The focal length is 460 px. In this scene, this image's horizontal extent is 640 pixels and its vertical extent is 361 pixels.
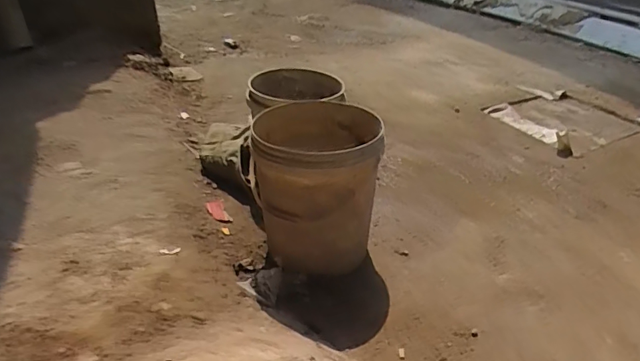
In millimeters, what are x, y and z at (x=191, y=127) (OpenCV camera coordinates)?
(-538, -220, 1941)

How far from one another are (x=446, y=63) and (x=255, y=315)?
6.812 ft

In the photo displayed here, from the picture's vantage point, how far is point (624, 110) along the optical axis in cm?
216.2

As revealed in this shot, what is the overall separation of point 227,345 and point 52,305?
1.136 ft

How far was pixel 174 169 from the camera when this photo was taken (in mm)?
1519

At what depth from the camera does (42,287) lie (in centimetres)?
92.7

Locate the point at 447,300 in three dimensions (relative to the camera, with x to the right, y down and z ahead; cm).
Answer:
(30.9, 29.1, 112.3)

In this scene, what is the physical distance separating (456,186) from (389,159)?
0.845 feet

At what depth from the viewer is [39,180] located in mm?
1320

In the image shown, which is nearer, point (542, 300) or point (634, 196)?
point (542, 300)

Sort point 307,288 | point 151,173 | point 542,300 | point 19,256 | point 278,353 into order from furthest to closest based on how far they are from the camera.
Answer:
1. point 151,173
2. point 307,288
3. point 542,300
4. point 19,256
5. point 278,353

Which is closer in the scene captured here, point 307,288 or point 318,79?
point 307,288

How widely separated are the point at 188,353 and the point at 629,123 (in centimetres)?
206.5

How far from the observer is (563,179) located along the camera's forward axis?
163.6 cm

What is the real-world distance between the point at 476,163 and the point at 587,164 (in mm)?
399

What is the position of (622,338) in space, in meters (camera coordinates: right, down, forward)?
(0.652, 0.339, 1.003)

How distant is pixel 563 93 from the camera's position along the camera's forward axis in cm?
231.2

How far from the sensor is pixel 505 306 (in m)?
1.095

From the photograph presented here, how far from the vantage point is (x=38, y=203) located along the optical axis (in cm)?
120.3

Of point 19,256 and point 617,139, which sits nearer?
point 19,256

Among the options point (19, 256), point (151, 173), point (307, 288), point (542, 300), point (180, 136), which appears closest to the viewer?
point (19, 256)

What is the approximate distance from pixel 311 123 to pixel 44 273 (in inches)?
27.54

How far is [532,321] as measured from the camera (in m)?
1.052
